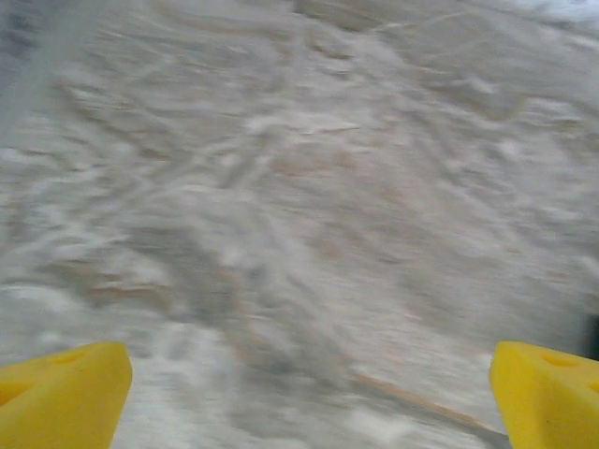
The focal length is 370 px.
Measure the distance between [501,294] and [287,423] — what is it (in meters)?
0.16

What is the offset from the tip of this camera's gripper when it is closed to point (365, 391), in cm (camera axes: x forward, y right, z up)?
(12.4, 3.5, -6.4)

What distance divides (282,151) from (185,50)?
129 mm

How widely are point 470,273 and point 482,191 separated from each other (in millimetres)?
69

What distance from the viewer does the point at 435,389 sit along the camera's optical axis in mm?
220

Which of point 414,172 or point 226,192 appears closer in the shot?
point 226,192

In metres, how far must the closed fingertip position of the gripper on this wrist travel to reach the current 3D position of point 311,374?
0.14

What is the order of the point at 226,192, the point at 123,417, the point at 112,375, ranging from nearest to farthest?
the point at 112,375
the point at 123,417
the point at 226,192

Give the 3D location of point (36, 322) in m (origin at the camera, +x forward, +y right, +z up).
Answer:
(0.214, -0.158, -0.057)

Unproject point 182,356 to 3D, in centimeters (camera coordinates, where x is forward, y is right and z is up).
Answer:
(21.5, -7.1, -7.7)

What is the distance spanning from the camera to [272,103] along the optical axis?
0.969ft

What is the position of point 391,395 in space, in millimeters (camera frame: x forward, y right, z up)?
(217, 52, -101)

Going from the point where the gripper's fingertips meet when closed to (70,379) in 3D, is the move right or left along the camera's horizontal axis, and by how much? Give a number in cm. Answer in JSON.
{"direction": "left", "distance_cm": 4.8}

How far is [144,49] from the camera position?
0.31 metres

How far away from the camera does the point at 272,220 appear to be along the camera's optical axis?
0.835 feet

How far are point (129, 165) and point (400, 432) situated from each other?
0.814ft

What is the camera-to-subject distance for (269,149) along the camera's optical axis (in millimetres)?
278

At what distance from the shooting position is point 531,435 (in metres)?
0.08

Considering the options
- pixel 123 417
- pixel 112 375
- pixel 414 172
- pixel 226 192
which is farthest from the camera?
pixel 414 172

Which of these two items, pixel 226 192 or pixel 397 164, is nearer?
pixel 226 192

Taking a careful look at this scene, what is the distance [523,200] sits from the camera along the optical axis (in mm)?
281

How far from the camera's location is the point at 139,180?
257 mm

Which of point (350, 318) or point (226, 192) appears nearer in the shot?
point (350, 318)

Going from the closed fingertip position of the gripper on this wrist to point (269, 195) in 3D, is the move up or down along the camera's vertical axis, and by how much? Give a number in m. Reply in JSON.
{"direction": "up", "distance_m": 0.056}

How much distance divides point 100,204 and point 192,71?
5.22 inches

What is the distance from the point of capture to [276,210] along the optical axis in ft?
0.84

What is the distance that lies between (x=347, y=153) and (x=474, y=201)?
10.3 centimetres
